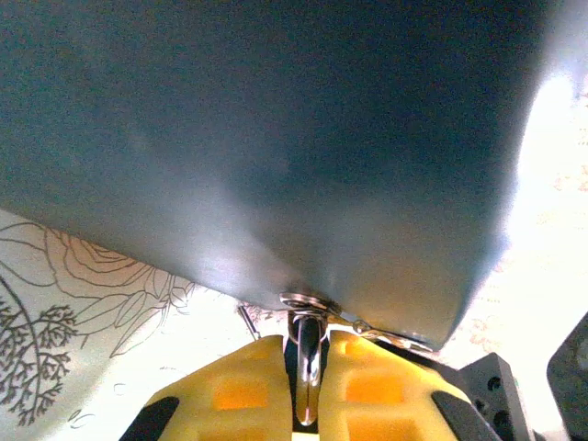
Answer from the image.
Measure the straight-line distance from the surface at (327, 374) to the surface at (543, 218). ~67 cm
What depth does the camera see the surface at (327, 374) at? ~7 cm
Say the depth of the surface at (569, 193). ~59 cm
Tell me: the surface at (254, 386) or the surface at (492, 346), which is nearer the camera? the surface at (254, 386)
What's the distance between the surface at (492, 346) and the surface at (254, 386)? ~67 cm
